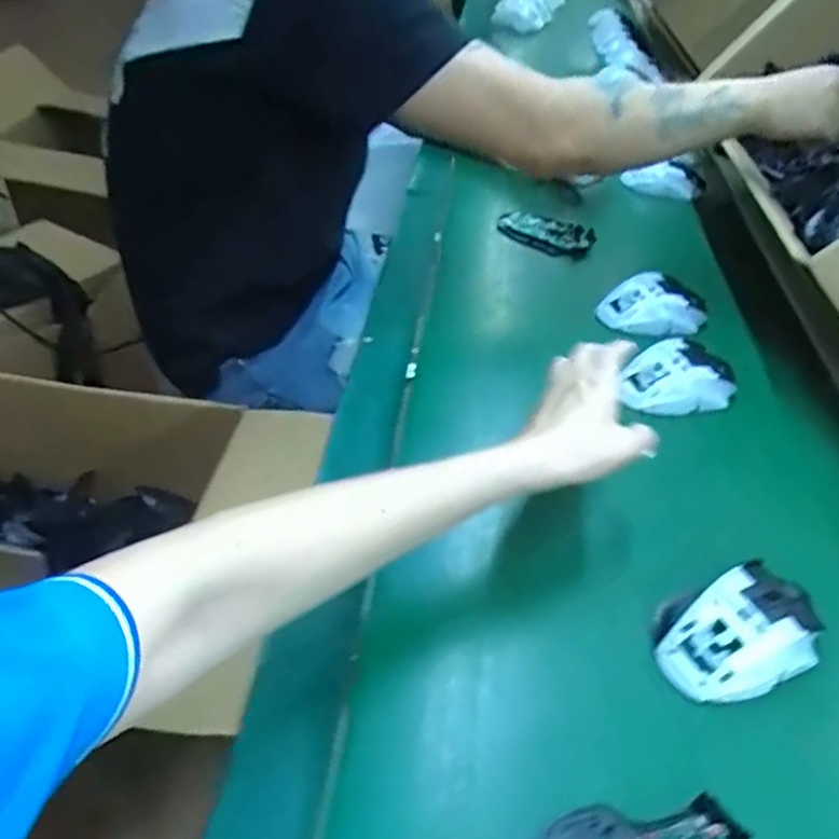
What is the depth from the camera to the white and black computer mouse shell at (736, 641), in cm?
41.7
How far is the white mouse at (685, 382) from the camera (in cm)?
59.9
